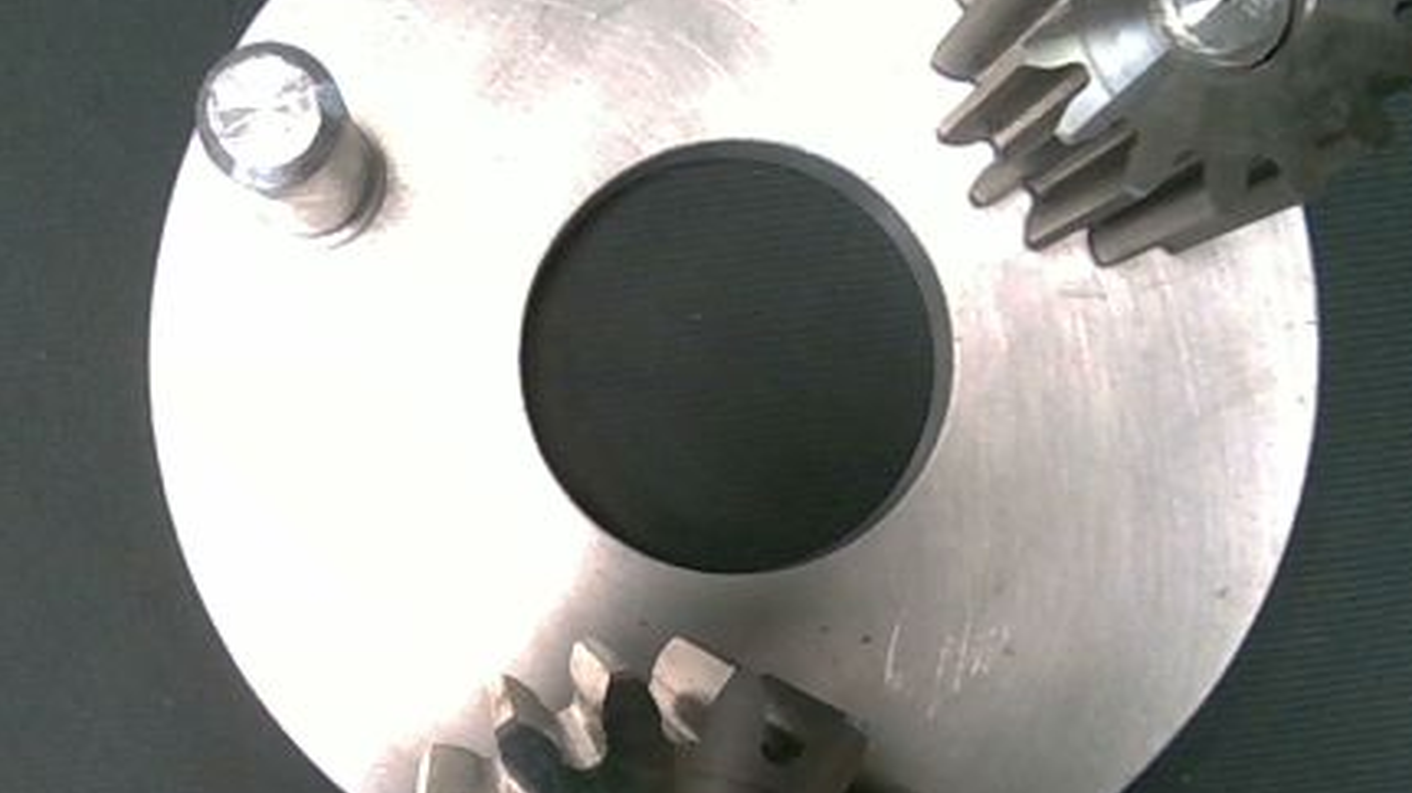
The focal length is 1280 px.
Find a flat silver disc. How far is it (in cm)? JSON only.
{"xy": [1105, 552], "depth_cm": 14.7}
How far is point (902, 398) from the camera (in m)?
0.153
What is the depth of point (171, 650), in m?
0.153
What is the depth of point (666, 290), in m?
0.152
